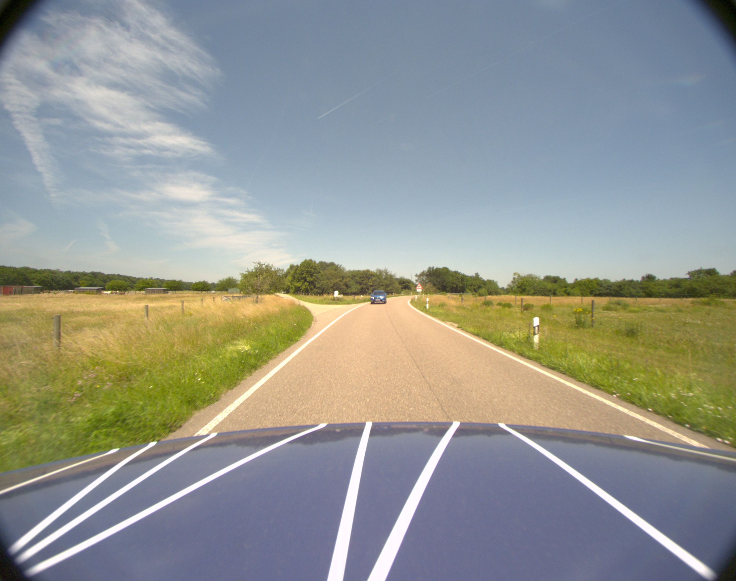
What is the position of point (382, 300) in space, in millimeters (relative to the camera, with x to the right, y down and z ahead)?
(1606, 826, 30809)

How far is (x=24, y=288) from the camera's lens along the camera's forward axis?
227ft

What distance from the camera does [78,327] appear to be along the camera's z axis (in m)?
12.2

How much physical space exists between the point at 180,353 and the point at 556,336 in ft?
46.4

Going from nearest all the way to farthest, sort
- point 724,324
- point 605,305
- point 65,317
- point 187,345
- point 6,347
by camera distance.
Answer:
point 187,345
point 6,347
point 65,317
point 724,324
point 605,305

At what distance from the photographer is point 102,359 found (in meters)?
5.10

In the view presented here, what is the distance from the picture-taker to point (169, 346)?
696 cm

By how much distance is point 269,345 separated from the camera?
7.31 meters

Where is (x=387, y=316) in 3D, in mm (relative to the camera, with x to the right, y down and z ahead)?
(1122, 1438, 16373)

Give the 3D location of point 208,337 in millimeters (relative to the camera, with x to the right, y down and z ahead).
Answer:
(-4798, 1311, 7717)

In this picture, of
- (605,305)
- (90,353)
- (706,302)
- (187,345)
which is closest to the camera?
(90,353)

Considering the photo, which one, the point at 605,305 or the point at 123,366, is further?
the point at 605,305

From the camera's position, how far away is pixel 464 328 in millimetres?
11986

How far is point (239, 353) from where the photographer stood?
5.67 metres

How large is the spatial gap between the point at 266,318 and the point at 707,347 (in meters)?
16.3

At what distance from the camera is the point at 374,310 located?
20485 millimetres

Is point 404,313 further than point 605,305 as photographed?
No

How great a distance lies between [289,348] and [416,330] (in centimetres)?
539

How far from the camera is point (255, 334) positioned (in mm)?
8493

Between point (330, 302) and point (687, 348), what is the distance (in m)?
30.7

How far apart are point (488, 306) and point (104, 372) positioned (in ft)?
85.7

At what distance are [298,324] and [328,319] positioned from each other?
452cm

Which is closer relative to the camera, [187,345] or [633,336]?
[187,345]
